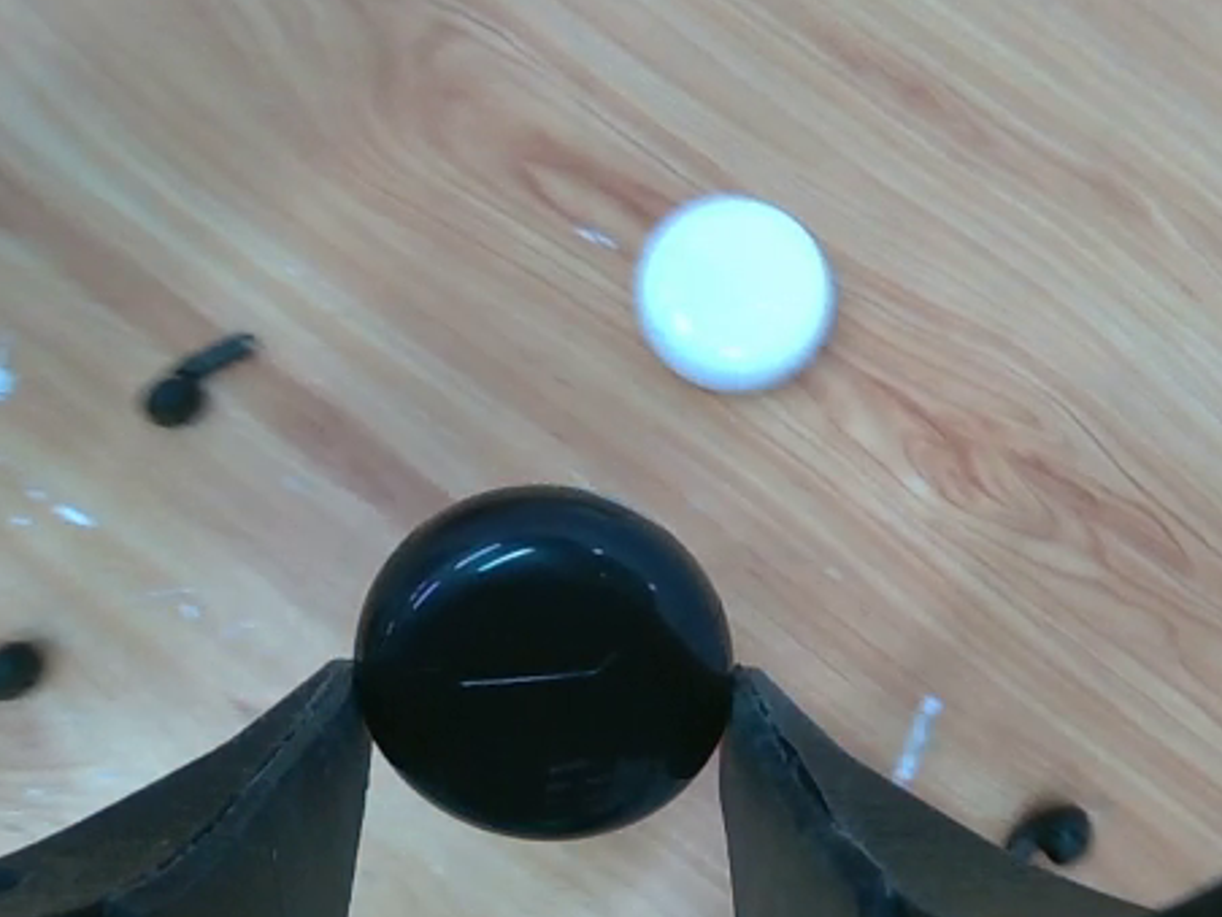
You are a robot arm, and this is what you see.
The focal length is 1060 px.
If the black earbuds were picked up and set down at the round black charging case at (542, 658), it would have traveled across the image to the right.
toward the round black charging case at (542, 658), the camera-relative depth direction for the black earbuds: closer
Vertical direction of the black earbuds from the round black charging case at (542, 658) in the frame: up
